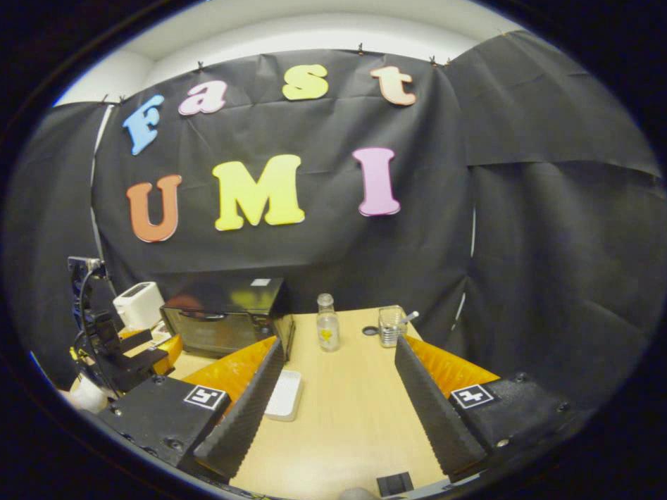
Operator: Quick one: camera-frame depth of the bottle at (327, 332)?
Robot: 57.0cm
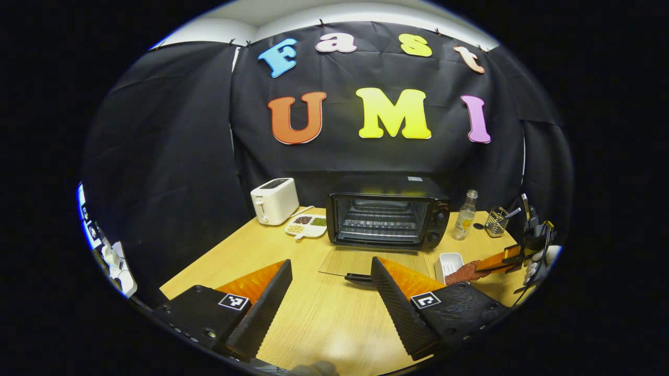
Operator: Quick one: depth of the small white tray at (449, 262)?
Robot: 33.1cm
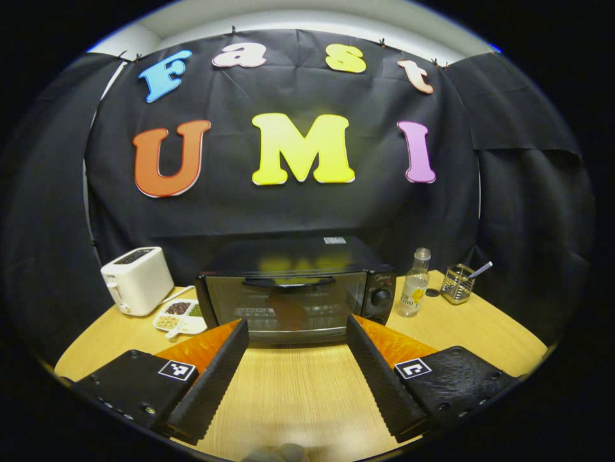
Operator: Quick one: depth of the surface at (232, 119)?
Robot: 57.3cm
